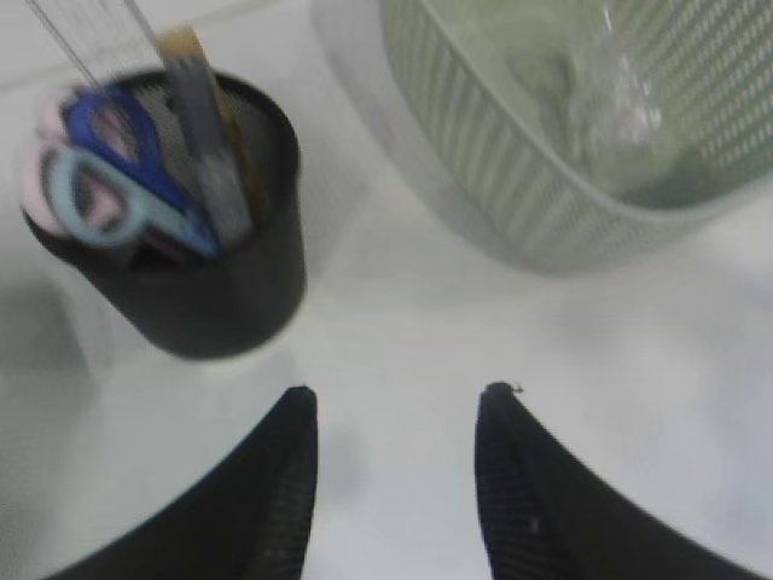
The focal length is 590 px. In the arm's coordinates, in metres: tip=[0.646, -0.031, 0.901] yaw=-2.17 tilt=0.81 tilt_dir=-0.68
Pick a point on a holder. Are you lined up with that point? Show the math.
Holder: at (230, 302)
Where the gripper would land if lowered vertically: (363, 489)
Offset right in the image ≈ -0.049 m
Offset up in the image ≈ 0.051 m
Image right, in the arm's axes = (cos(yaw), sin(yaw)) = (cos(-2.17), sin(-2.17)) = (-0.564, -0.826)
Image up, in the arm's axes = (-sin(yaw), cos(yaw)) = (0.826, -0.564)
Move = offset right × image right + offset up × image up = -0.049 × (-0.564, -0.826) + 0.051 × (0.826, -0.564) = (0.070, 0.012) m
Goal = tip + move = (0.646, -0.031) + (0.070, 0.012) = (0.716, -0.019) m
Distance to move = √(0.070² + 0.012²) = 0.071 m
Lined up (within 0.02 m)? 0.071 ≥ 0.02, so no
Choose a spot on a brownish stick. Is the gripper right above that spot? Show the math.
Brownish stick: at (181, 46)
Where the gripper would land if lowered vertically: (363, 489)
Offset right in the image ≈ -0.063 m
Offset up in the image ≈ 0.114 m
Image right, in the arm's axes = (cos(yaw), sin(yaw)) = (cos(-2.17), sin(-2.17)) = (-0.564, -0.826)
Image up, in the arm's axes = (-sin(yaw), cos(yaw)) = (0.826, -0.564)
Move = offset right × image right + offset up × image up = -0.063 × (-0.564, -0.826) + 0.114 × (0.826, -0.564) = (0.130, -0.012) m
Goal = tip + move = (0.646, -0.031) + (0.130, -0.012) = (0.776, -0.043) m
Distance to move = √(0.130² + (-0.012)²) = 0.131 m
Lined up (within 0.02 m)? 0.131 ≥ 0.02, so no
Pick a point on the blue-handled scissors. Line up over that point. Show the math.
Blue-handled scissors: at (115, 181)
Where the gripper would land if lowered vertically: (363, 489)
Offset right in the image ≈ -0.082 m
Offset up in the image ≈ 0.077 m
Image right, in the arm's axes = (cos(yaw), sin(yaw)) = (cos(-2.17), sin(-2.17)) = (-0.564, -0.826)
Image up, in the arm's axes = (-sin(yaw), cos(yaw)) = (0.826, -0.564)
Move = offset right × image right + offset up × image up = -0.082 × (-0.564, -0.826) + 0.077 × (0.826, -0.564) = (0.110, 0.024) m
Goal = tip + move = (0.646, -0.031) + (0.110, 0.024) = (0.756, -0.007) m
Distance to move = √(0.110² + 0.024²) = 0.113 m
Lined up already (within 0.02 m)? 0.113 ≥ 0.02, so no
